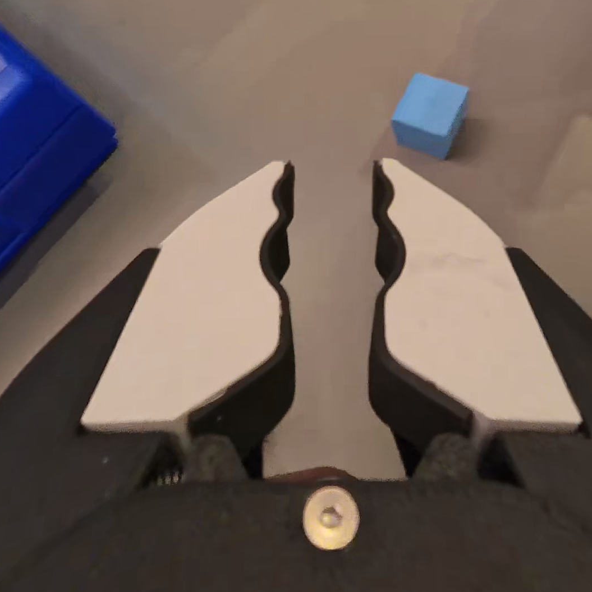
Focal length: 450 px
1. Which of pixel x=351, y=1 and pixel x=74, y=406 is the camera farther from?
pixel x=351, y=1
2. I'm trying to tell which is farther from the camera, pixel x=47, y=228 or pixel x=503, y=375.
pixel x=47, y=228
3. What is the depth value of pixel x=163, y=449, in mm?
~68 mm
4. does pixel x=264, y=379 sit further than 50 mm away from the lens
Reply YES or NO.
YES
